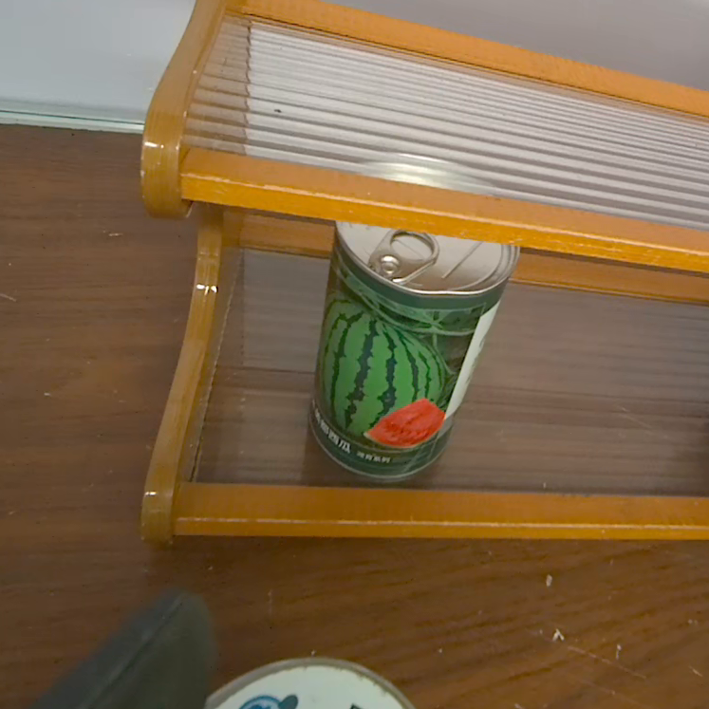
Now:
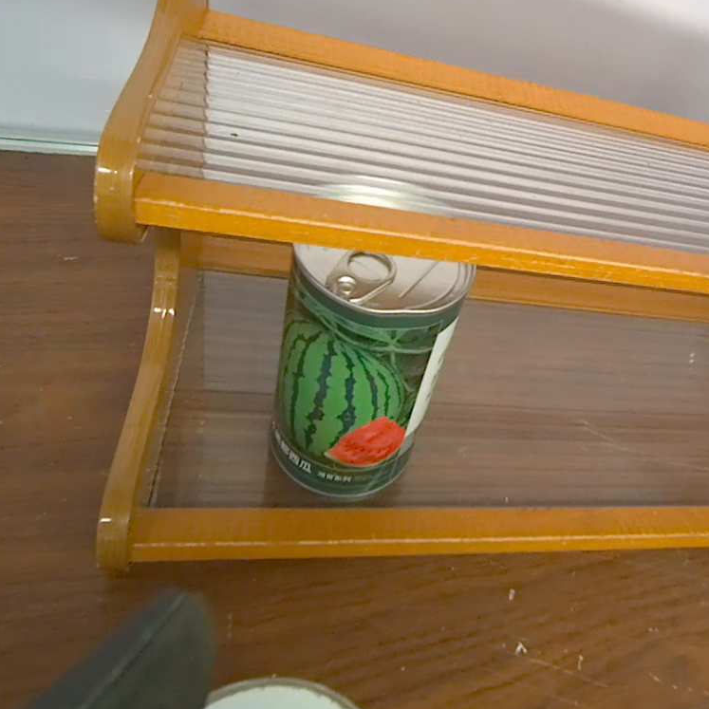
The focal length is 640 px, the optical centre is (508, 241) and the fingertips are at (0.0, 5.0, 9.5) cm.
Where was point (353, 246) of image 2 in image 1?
[396, 225]
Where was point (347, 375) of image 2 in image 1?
[389, 356]
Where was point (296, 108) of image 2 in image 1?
[338, 85]
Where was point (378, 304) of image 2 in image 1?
[421, 285]
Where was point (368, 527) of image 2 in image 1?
[407, 508]
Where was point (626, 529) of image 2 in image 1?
[666, 519]
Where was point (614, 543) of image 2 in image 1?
[653, 533]
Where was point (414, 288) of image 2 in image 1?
[457, 269]
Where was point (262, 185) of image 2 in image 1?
[305, 162]
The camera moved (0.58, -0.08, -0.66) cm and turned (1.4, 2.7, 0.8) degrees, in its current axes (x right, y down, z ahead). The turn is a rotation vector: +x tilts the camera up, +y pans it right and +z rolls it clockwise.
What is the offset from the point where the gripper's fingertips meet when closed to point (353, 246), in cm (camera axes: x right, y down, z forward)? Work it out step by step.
In image 1: (396, 225)
Lens distortion: small
Without the rotation = (396, 225) rotated by (-1.4, -2.7, -0.8) degrees = (365, 242)
Disparity in x = 365 - 353 = 12 px
Pixels from centre = 365 - 508 = -143 px
Depth = (focal length * move right - pixels from centre * move ahead) / disparity = (640 * 0.58 - (-143) * (-0.66)) / 12 = (371.2 - 94.38) / 12 = 276.82 / 12 = 23.1 cm
Right of the camera = (x - centre x) * depth / focal length = (353 - 508) * 23.1 / 640 = -5.6 cm
Down from the camera = (y - centre y) * depth / focal length = (246 - 241) * 23.1 / 640 = 0.2 cm
Offset = (right, down, depth) - fingertips = (-5.6, 0.2, 23.1) - (0.0, 5.0, 9.5) = (-5.6, -4.8, 13.6) cm
Between the fingers? no
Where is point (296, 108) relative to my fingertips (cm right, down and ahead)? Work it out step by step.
In image 1: (338, 85)
Lens distortion: small
Without the rotation = (338, 85) rotated by (-1.4, -2.7, -0.8) degrees = (304, 102)
Disparity in x = 304 - 296 = 8 px, too small to triangulate
Depth by eye ~ 27.5 cm
Right of the camera ~ -9.1 cm
Down from the camera ~ -5.4 cm
Offset = (right, down, depth) - fingertips = (-9.1, -5.4, 27.5) - (0.0, 5.0, 9.5) = (-9.1, -10.4, 18.0) cm
Between the fingers? no
